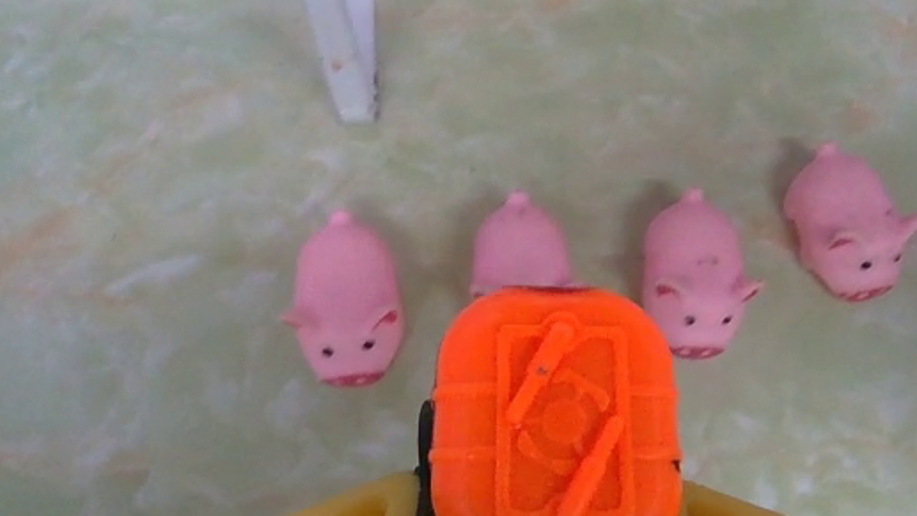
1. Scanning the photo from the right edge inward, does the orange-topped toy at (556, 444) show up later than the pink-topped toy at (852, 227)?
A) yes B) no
A) yes
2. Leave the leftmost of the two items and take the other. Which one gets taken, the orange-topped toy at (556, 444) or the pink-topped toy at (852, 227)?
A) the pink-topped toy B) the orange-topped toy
A) the pink-topped toy
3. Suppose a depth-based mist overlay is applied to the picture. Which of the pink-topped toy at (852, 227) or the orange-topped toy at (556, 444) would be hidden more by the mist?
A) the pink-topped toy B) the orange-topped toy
A) the pink-topped toy
